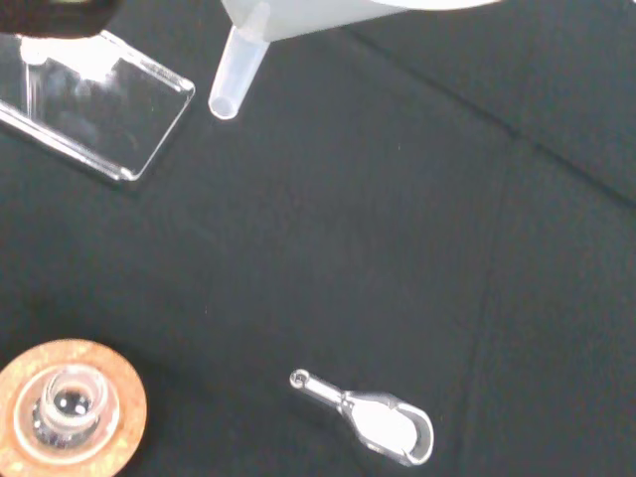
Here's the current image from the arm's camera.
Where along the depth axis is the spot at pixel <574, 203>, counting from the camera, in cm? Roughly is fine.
59 cm.
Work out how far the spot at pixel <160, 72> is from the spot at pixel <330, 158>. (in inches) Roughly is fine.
6 in.
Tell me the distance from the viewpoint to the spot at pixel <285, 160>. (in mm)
466 mm.
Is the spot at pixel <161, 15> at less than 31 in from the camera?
Yes.
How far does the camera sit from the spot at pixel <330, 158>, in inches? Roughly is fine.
19 in.
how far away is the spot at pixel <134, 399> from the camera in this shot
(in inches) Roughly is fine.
13 in.
